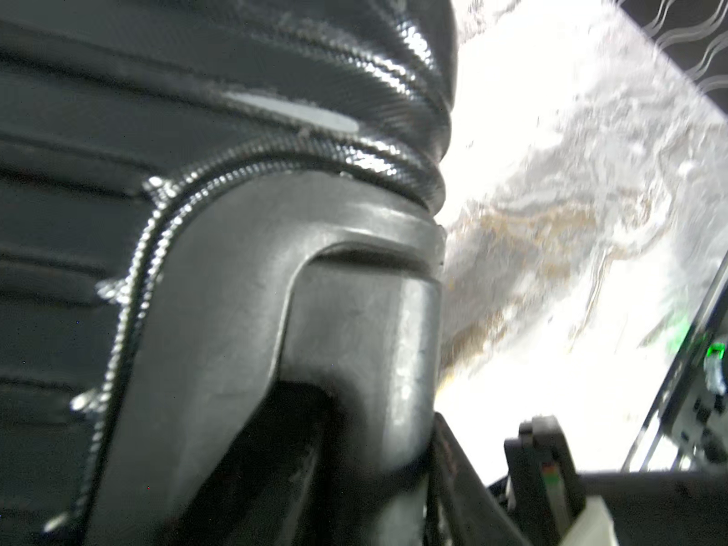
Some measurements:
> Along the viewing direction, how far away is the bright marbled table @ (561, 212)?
Estimated at 30.5 cm.
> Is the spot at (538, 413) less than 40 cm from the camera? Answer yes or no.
yes
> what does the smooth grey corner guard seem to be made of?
It looks like hard molded plastic.
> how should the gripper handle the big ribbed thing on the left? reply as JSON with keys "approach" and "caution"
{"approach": "close firmly on a solid edge or handle and move it slowly", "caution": "it's bulky and may be heavy, so check the load before lifting"}
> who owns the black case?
can't tell from the photo
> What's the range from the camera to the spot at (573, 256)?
30.3 cm.
